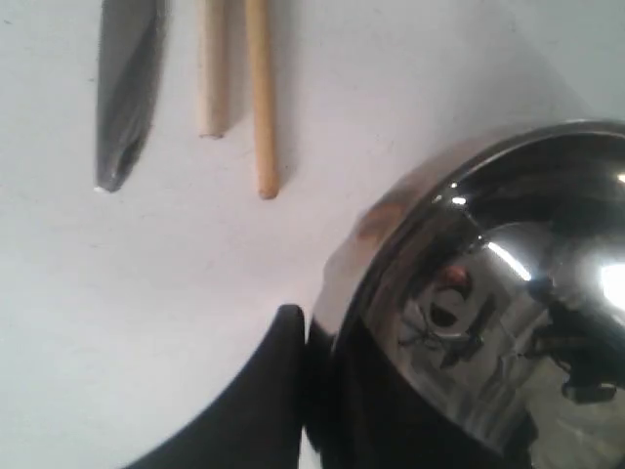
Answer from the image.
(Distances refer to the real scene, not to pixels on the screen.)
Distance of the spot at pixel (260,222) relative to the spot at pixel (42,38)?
3.4 inches

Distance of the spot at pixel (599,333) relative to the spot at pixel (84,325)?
6.2 inches

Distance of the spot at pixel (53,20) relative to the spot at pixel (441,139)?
5.2 inches

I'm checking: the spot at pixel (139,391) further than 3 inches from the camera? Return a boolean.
true

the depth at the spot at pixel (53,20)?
5.7 inches

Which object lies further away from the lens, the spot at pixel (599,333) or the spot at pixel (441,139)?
the spot at pixel (441,139)

